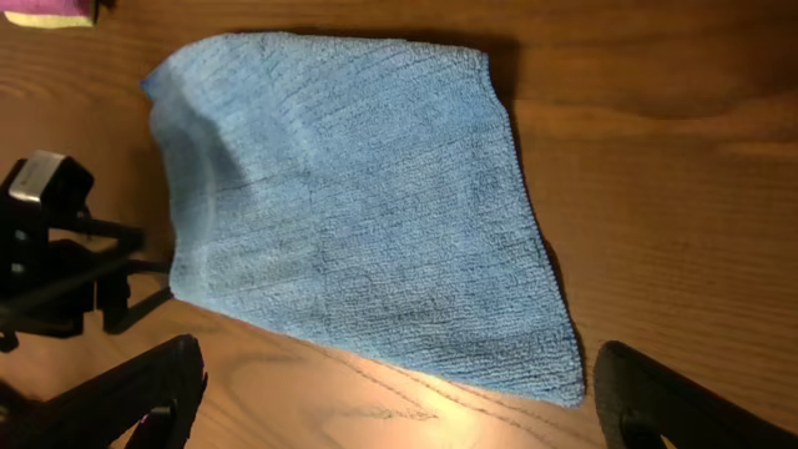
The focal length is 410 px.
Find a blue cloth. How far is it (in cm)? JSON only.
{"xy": [355, 228], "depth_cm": 27.3}
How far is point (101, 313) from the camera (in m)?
0.429
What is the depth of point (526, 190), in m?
0.223
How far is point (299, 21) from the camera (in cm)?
28.3
